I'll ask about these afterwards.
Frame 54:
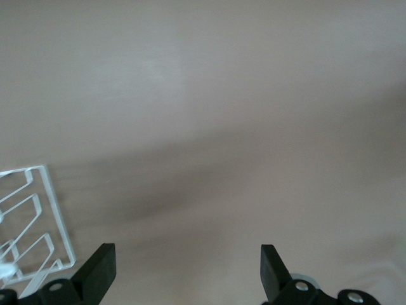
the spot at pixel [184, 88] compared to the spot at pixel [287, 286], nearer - the spot at pixel [287, 286]
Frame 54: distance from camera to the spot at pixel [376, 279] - 71.2 centimeters
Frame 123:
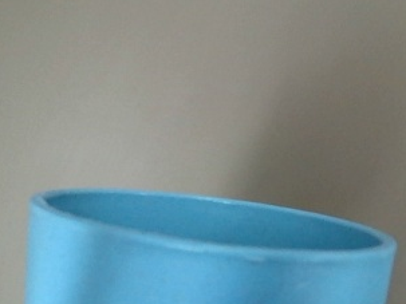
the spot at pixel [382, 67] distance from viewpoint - 47.7 centimeters
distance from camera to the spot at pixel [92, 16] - 46.7 centimeters
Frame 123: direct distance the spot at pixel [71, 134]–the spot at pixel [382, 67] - 28.6 centimeters
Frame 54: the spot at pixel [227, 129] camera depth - 53.5 centimeters
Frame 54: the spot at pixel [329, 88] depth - 55.9 centimeters
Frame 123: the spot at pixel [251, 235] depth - 15.4 centimeters
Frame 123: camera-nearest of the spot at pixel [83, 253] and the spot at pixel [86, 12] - the spot at pixel [83, 253]
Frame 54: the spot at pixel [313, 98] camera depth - 55.7 centimeters
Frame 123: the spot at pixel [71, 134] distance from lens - 45.8 centimeters
